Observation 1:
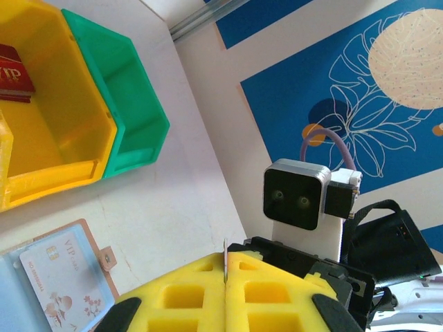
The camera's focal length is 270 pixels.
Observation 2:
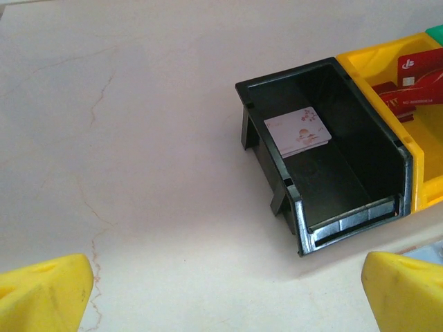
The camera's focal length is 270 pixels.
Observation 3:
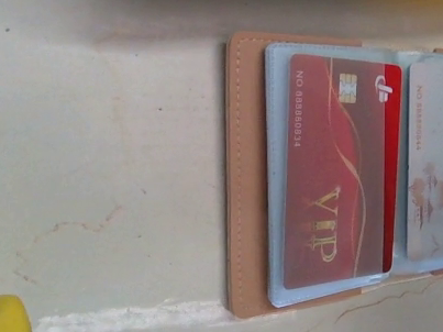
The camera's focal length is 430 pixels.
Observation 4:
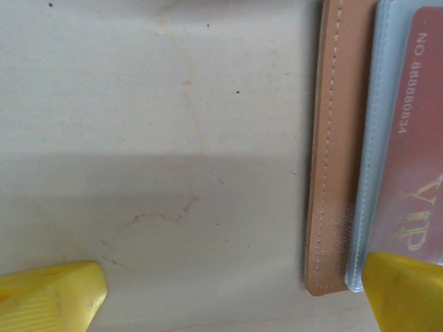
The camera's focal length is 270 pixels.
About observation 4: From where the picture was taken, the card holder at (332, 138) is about 8.4 cm away.
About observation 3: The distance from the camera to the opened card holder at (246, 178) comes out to 15.5 cm.
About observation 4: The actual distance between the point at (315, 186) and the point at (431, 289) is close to 3.9 cm.
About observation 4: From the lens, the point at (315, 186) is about 8.9 cm away.
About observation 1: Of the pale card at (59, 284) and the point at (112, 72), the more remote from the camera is the point at (112, 72).
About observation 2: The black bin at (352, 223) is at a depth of 25.5 cm.
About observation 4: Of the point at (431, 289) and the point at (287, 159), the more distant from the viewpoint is the point at (287, 159).
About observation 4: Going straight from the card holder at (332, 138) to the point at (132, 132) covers 6.0 cm.
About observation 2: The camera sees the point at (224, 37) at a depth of 44.1 cm.
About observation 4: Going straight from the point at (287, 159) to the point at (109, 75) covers 5.8 cm.
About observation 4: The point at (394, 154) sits 8.3 cm from the camera.
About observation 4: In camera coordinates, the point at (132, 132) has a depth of 7.7 cm.
